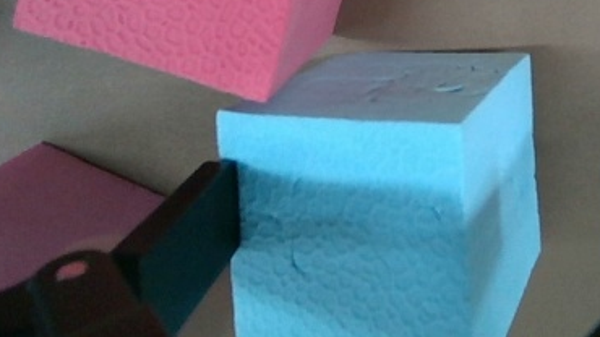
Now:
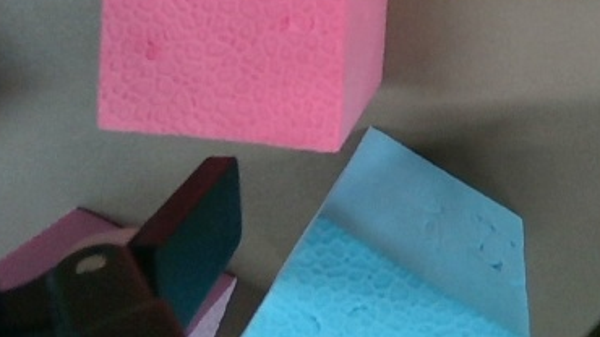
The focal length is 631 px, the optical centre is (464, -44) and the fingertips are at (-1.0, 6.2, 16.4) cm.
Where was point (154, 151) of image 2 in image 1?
[112, 80]
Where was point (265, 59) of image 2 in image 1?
out of view
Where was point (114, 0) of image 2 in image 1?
out of view
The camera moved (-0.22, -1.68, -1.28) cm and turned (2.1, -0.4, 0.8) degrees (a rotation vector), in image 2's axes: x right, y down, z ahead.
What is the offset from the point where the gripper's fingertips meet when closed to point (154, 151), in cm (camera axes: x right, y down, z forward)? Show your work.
In image 1: (112, 80)
Lens distortion: small
Corrected for the turn = (112, 80) rotated by (-2.1, 0.4, -0.8) degrees = (117, 109)
Parallax in y = 109 - 151 = -42 px
Pixels from centre = 109 - (-44) = 153 px
Depth = (focal length * move down - pixels from centre * move ahead) / parallax = (631 * (-1.68) - 153 * (-1.28)) / (-42) = (-1060.08 - (-195.84)) / (-42) = -864.24 / (-42) = 20.6 cm
Right of the camera = (x - centre x) * depth / focal length = (154 - 464) * 20.6 / 631 = -10.1 cm
Down from the camera = (y - centre y) * depth / focal length = (151 - (-44)) * 20.6 / 631 = 6.4 cm
From the fingertips = (right, down, depth) - fingertips = (-10.1, 6.4, 20.6) - (-1.0, 6.2, 16.4) = (-9.1, 0.2, 4.2) cm
Is that point where the fingertips would close? no
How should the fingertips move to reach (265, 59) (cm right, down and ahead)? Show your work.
In image 1: out of view, so can't triangulate
Depth by eye ≈ 14.6 cm
Right of the camera = (x - centre x) * depth / focal length = (265 - 464) * 14.6 / 631 = -4.6 cm
Down from the camera = (y - centre y) * depth / focal length = (59 - (-44)) * 14.6 / 631 = 2.4 cm
From the fingertips = (right, down, depth) - fingertips = (-4.6, 2.4, 14.6) - (-1.0, 6.2, 16.4) = (-3.6, -3.8, -1.8) cm
Is that point where the fingertips would close? no
